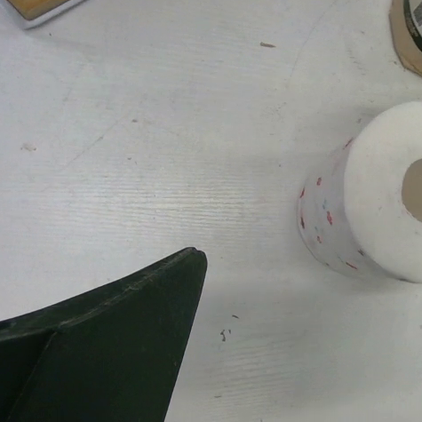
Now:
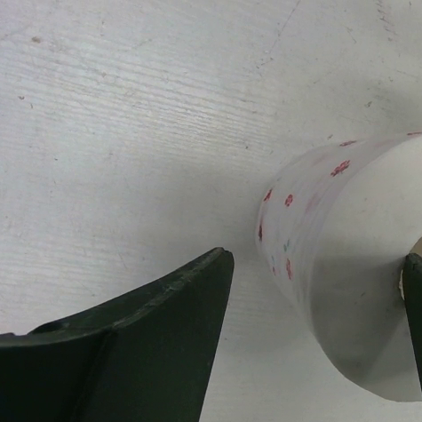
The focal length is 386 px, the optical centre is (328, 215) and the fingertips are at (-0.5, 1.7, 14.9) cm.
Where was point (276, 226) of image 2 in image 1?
[314, 203]
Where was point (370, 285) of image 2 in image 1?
[383, 202]
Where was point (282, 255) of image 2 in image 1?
[323, 214]
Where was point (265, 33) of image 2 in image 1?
[277, 87]
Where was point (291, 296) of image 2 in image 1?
[335, 236]
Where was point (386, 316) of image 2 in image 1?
[400, 221]
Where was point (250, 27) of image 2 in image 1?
[266, 85]
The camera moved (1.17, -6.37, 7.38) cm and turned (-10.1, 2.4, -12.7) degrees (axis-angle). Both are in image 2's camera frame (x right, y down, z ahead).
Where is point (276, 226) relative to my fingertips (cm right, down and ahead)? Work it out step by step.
Match in image 1: (314, 203)
Lens distortion: small
With the camera's turn undone = (314, 203) rotated by (10.1, -2.4, 12.7) degrees = (308, 130)
Disparity in y = 130 − 226 = -96 px
Pixels from centre = 130 − 215 = -85 px
Depth = (focal length × move down − pixels from centre × move ahead) ÷ disparity = (386 × (-6.37) − (-85) × 7.38) ÷ (-96) = (-2458.82 − (-627.3)) ÷ (-96) = -1831.52 ÷ (-96) = 19.1 cm
Right of the camera = (x − centre x) × depth ÷ focal length = (276 − 328) × 19.1 ÷ 386 = -2.6 cm
Down from the camera = (y − centre y) × depth ÷ focal length = (226 − 215) × 19.1 ÷ 386 = 0.5 cm
Offset = (right, down, depth) − fingertips = (-2.6, 0.5, 19.1) − (-0.5, 1.7, 14.9) = (-2.1, -1.2, 4.2) cm
Between the fingers? no
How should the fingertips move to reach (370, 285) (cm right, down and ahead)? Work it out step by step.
Match in image 1: (383, 202)
Lens distortion: small
With the camera's turn undone = (383, 202) rotated by (10.1, -2.4, 12.7) degrees = (377, 145)
Disparity in y = 145 − 285 = -140 px
Pixels from centre = 145 − 215 = -70 px
Depth = (focal length × move down − pixels from centre × move ahead) ÷ disparity = (386 × (-6.37) − (-70) × 7.38) ÷ (-140) = (-2458.82 − (-516.6)) ÷ (-140) = -1942.22 ÷ (-140) = 13.9 cm
Right of the camera = (x − centre x) × depth ÷ focal length = (370 − 328) × 13.9 ÷ 386 = 1.5 cm
Down from the camera = (y − centre y) × depth ÷ focal length = (285 − 215) × 13.9 ÷ 386 = 2.5 cm
Offset = (right, down, depth) − fingertips = (1.5, 2.5, 13.9) − (-0.5, 1.7, 14.9) = (2.0, 0.8, -1.0) cm
Between the fingers? maybe
